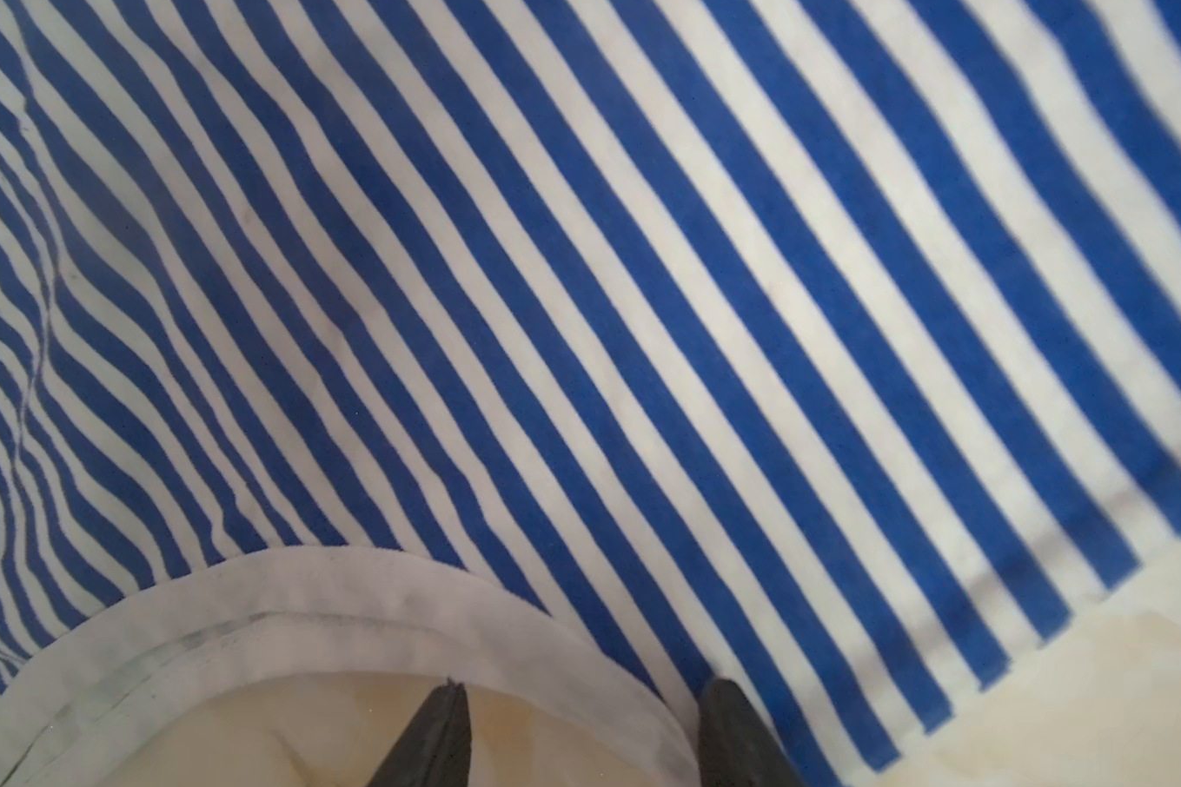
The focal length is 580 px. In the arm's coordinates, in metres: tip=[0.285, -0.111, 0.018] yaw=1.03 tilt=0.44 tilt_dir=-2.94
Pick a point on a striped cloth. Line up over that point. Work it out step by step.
Striped cloth: at (761, 270)
Where the gripper would land: (585, 695)
Gap right in the picture ≈ 0.026 m
Gap up in the picture ≈ 0.067 m
Picture right, in the arm's axes = (cos(yaw), sin(yaw)) = (cos(1.03), sin(1.03)) = (0.515, 0.857)
Picture up, in the arm's axes = (-sin(yaw), cos(yaw)) = (-0.857, 0.515)
Move = gap right × picture right + gap up × picture up = 0.026 × (0.515, 0.857) + 0.067 × (-0.857, 0.515) = (-0.044, 0.057) m
Goal = tip + move = (0.285, -0.111) + (-0.044, 0.057) = (0.241, -0.054) m
Length of the move = √((-0.044)² + 0.057²) = 0.072 m
Lined up already (within 0.02 m)? 0.072 ≥ 0.02, so no
